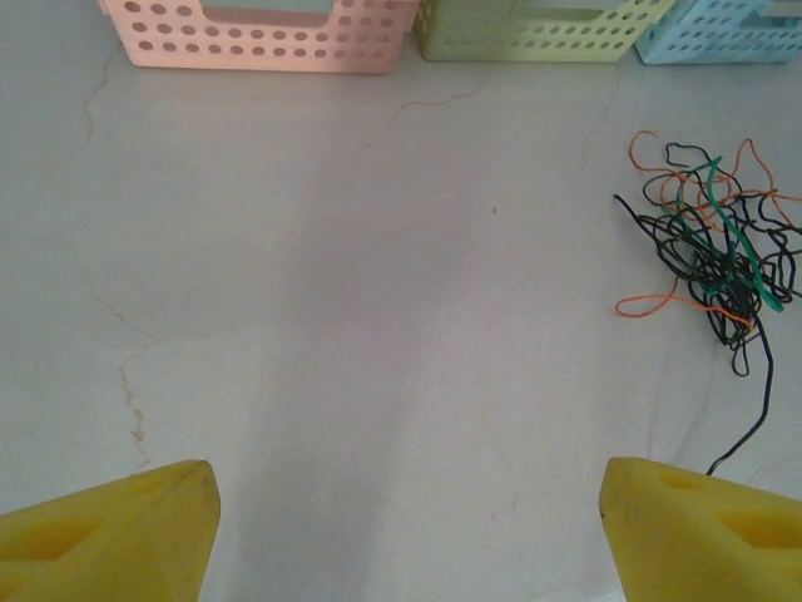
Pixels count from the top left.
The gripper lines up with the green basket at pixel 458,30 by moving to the right.
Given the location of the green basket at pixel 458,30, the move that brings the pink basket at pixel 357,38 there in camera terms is 2.9 in right, 0.8 in up and 1.1 in forward.
